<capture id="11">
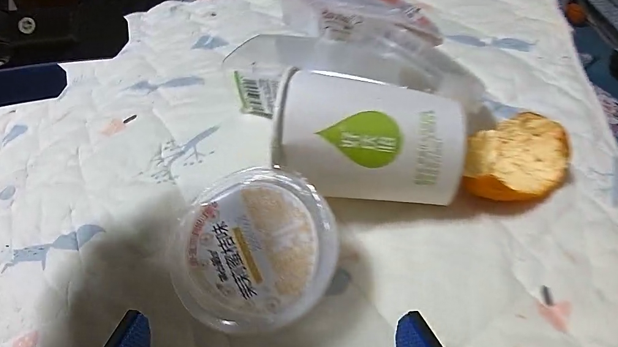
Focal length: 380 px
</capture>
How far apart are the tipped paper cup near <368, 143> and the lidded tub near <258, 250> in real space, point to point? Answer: 2.5 inches.
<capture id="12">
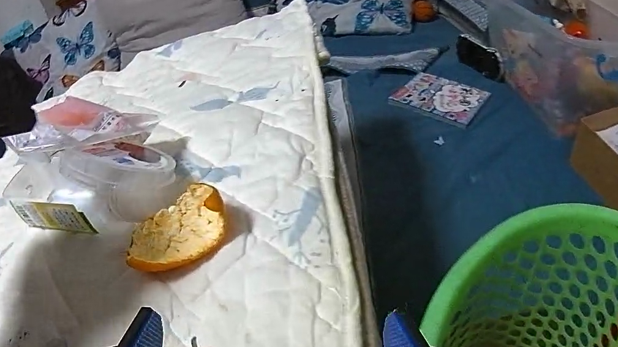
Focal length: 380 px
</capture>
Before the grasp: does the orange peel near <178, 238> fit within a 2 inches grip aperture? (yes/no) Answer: No.
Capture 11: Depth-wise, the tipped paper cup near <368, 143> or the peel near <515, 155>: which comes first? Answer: The tipped paper cup.
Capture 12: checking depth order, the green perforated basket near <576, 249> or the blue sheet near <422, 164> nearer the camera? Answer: The green perforated basket.
